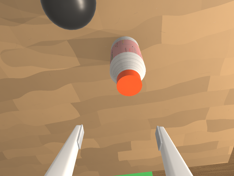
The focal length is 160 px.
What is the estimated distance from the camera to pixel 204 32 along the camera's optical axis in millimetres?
253

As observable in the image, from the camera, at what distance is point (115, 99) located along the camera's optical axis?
0.33m

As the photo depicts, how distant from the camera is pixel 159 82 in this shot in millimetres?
310

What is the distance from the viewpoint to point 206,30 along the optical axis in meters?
0.25

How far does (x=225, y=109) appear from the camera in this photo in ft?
1.16

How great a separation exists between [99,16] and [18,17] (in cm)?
12.3

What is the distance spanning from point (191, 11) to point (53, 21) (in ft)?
0.64

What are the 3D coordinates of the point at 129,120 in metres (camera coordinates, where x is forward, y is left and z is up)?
(0.373, -0.029, -0.078)

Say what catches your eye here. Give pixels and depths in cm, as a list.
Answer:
- ball (69, 12): 17.3 cm
- bottle (127, 66): 18.8 cm

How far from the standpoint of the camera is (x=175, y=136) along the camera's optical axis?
41.0 cm

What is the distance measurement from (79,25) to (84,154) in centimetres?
38.2

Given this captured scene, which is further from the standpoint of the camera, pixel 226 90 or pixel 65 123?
pixel 65 123

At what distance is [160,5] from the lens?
22.9cm

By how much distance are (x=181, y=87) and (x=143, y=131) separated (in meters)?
0.15

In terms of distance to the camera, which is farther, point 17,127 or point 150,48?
point 17,127

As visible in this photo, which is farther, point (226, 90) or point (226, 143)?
point (226, 143)

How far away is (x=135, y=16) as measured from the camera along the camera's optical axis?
238 mm

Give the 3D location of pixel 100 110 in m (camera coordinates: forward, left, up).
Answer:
(0.352, 0.037, -0.050)
